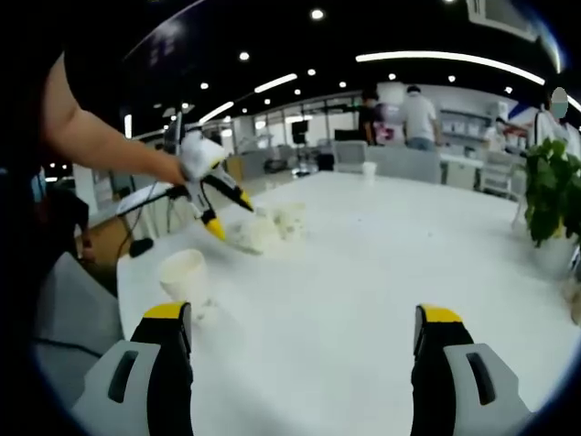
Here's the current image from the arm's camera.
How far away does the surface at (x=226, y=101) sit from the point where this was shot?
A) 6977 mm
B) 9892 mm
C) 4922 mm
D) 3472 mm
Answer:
C
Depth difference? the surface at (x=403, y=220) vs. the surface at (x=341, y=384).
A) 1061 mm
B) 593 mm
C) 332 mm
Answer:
C
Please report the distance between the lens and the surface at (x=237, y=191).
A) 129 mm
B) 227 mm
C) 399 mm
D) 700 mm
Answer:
C
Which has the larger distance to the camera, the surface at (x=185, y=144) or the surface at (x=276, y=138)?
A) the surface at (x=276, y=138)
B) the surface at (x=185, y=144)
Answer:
A
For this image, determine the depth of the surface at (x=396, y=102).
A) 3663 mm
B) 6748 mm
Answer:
A
